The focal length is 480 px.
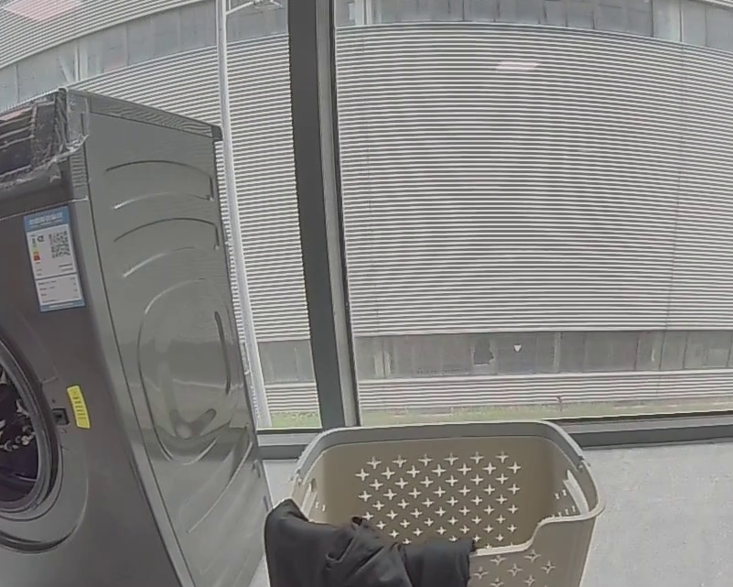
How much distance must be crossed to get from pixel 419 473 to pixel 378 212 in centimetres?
71.7

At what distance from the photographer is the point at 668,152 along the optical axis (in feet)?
3.611

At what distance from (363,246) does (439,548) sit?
2.933 ft

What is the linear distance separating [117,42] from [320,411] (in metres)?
1.139

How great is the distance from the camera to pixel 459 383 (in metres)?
1.286

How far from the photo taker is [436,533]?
2.330 ft

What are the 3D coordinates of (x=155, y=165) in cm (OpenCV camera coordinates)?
(-29.4, -18.4, 65.6)

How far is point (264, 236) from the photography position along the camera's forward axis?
1.225 metres

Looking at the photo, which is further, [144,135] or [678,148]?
[678,148]

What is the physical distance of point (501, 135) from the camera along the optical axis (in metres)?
1.152

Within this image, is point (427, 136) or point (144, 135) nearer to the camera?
point (144, 135)

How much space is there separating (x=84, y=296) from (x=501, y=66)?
103.7cm

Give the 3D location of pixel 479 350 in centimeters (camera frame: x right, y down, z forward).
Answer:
(30.6, 14.9, 126.2)

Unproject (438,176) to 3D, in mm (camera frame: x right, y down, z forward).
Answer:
(173, -295, 1188)

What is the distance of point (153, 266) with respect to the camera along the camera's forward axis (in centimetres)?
64.0

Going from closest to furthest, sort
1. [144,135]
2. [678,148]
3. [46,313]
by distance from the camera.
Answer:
[46,313], [144,135], [678,148]

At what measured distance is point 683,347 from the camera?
1.189 metres

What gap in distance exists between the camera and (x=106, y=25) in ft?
3.965

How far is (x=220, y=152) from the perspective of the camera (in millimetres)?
1196

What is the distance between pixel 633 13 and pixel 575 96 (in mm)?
285

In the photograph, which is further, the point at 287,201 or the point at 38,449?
the point at 287,201

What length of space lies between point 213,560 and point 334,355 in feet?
1.895

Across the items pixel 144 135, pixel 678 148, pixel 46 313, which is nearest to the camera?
pixel 46 313
